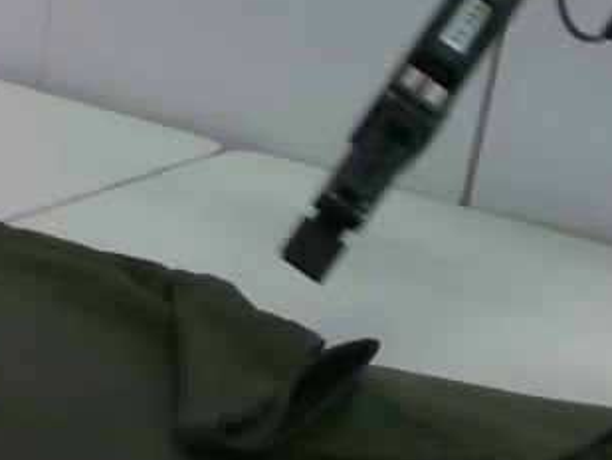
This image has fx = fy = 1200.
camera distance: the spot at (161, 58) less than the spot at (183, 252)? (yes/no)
No.
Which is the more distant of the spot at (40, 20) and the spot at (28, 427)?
The spot at (40, 20).
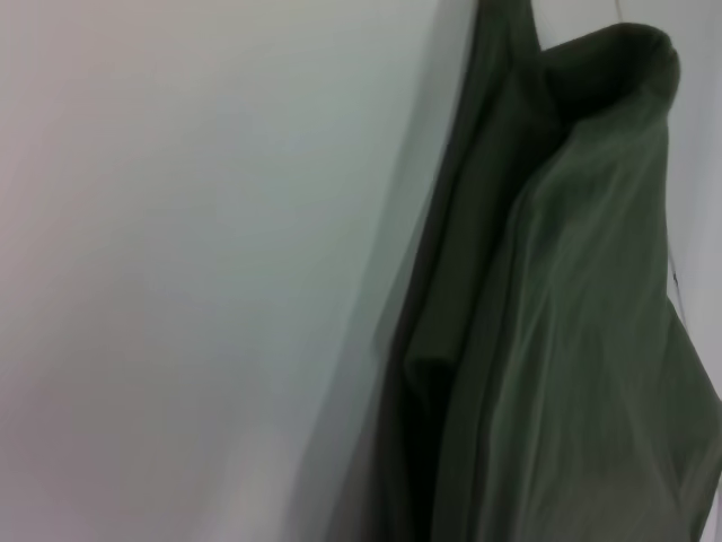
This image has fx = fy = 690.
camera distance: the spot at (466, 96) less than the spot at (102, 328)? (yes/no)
No.
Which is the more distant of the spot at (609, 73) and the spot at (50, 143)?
The spot at (609, 73).
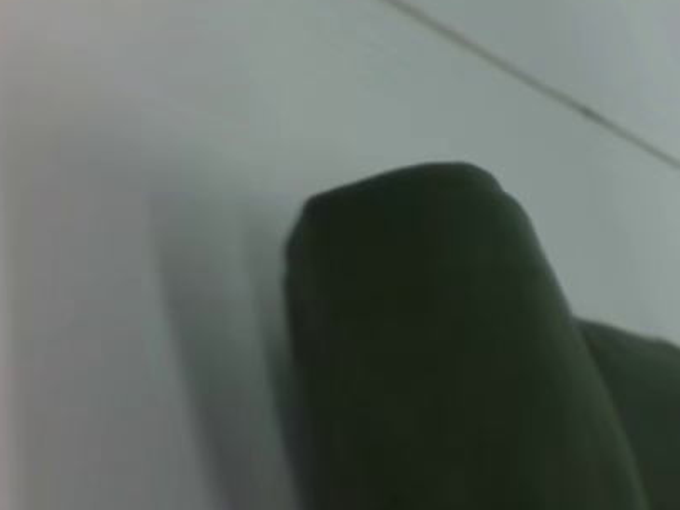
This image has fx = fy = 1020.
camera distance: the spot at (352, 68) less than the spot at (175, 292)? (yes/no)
No.
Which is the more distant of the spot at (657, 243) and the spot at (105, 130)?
The spot at (657, 243).
